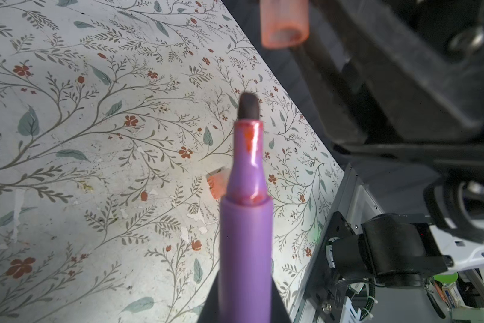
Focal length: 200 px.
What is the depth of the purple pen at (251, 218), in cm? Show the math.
Physical span ~ 1.3 cm
Edges: (220, 218), (272, 219)
Span in the image = sqrt((272 - 220)**2 + (219 - 218)**2) = 52 px
Distance = focal length * physical span / span in the image = 200 * 1.3 / 52 = 5.0 cm
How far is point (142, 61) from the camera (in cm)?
30.3
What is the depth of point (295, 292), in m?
0.293
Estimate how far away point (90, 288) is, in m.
0.172
